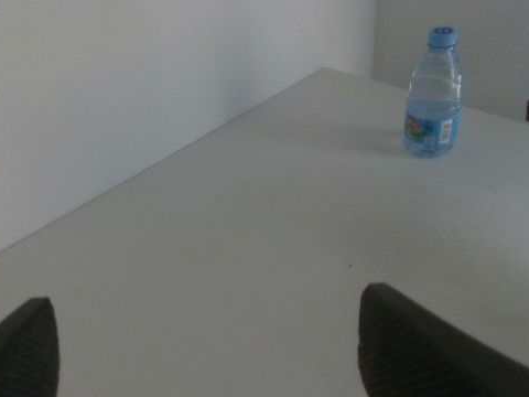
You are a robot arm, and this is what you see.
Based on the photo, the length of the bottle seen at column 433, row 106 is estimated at six inches.
